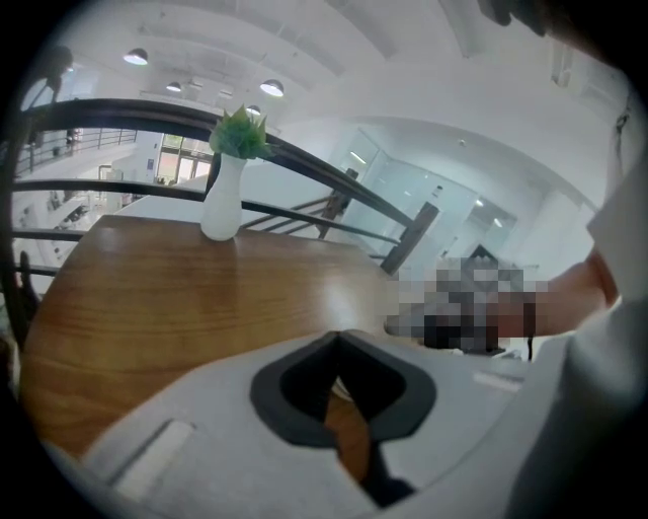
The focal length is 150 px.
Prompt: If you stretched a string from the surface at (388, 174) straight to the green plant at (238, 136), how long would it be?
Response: The vector from the surface at (388, 174) to the green plant at (238, 136) has a length of 4.49 m.

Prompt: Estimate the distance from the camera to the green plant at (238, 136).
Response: From the viewpoint of this photo, the green plant at (238, 136) is 0.22 m away.

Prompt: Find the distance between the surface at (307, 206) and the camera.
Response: The range from the camera to the surface at (307, 206) is 2.27 m.

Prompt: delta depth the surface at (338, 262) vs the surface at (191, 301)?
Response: Along the viewing axis, the surface at (338, 262) lies beyond the surface at (191, 301) by 0.37 m.

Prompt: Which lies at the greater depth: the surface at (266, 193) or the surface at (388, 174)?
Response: Comparing how far the surface at (266, 193) and the surface at (388, 174) are from the camera, the farther is the surface at (388, 174).

